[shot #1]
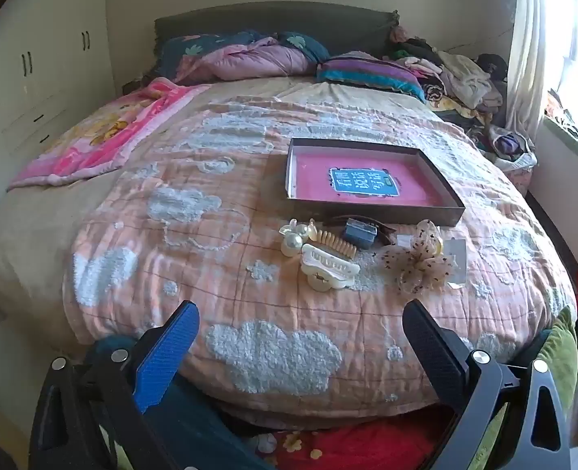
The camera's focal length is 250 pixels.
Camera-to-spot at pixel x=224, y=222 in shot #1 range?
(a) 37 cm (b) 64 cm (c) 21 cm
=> (a) 37 cm
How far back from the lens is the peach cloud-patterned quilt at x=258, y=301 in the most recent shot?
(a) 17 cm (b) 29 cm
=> (b) 29 cm
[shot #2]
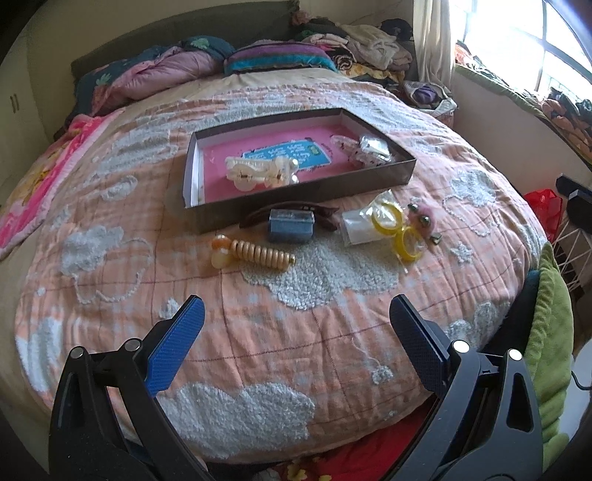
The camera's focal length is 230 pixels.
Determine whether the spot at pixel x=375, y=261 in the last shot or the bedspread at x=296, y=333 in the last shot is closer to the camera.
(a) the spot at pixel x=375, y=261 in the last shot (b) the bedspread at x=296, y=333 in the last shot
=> (b) the bedspread at x=296, y=333 in the last shot
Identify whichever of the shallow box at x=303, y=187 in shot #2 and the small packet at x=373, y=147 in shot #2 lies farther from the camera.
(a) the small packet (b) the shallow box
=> (a) the small packet
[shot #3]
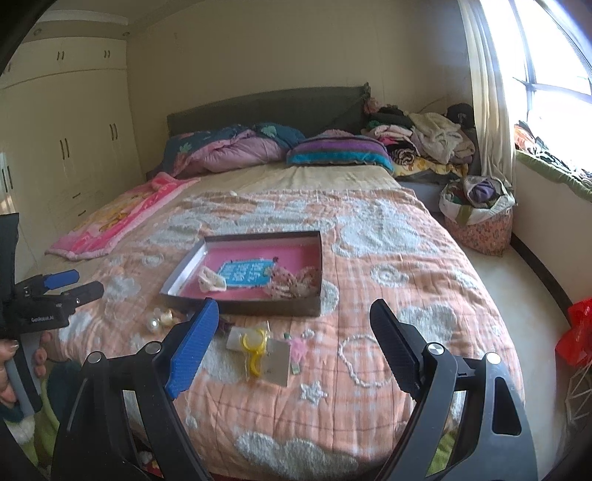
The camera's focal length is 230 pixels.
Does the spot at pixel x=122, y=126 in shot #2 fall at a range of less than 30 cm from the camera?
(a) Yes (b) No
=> (b) No
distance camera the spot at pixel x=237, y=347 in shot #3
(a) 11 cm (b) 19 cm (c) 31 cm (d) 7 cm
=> (c) 31 cm
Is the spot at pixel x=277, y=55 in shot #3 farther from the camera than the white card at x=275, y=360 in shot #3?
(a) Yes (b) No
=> (a) Yes
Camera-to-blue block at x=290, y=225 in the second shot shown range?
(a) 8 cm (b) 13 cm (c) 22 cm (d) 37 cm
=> (c) 22 cm
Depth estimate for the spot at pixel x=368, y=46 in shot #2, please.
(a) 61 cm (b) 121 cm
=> (b) 121 cm
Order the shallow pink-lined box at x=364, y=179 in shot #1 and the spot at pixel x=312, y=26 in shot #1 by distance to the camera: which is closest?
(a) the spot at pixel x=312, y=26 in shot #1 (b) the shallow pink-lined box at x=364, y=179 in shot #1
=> (b) the shallow pink-lined box at x=364, y=179 in shot #1
